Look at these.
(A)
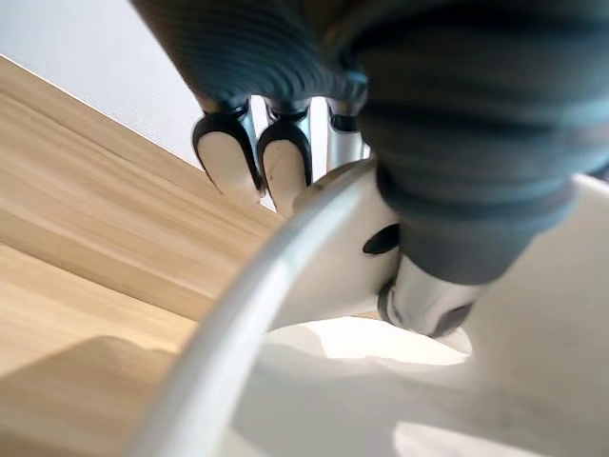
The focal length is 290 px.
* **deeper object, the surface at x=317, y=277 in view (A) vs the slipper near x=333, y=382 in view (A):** slipper near x=333, y=382 in view (A)
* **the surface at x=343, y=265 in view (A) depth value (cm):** 7.6
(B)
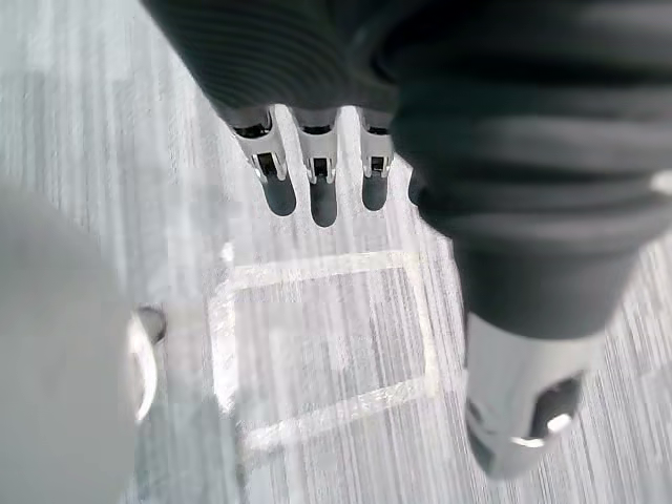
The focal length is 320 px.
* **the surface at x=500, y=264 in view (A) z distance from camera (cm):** 6.4
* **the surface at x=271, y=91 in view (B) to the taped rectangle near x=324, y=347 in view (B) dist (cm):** 52.8
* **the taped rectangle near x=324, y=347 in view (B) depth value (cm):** 56.2
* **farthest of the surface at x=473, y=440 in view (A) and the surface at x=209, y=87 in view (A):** surface at x=473, y=440 in view (A)
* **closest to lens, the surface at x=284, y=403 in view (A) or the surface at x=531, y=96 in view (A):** surface at x=531, y=96 in view (A)
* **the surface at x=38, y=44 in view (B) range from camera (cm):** 44.5
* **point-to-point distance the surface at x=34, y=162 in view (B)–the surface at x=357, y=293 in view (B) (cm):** 52.1
